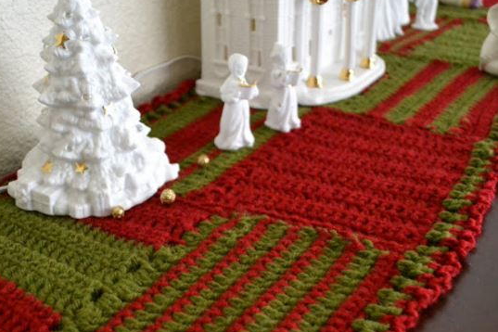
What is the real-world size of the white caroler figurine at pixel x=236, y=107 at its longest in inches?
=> 3.3
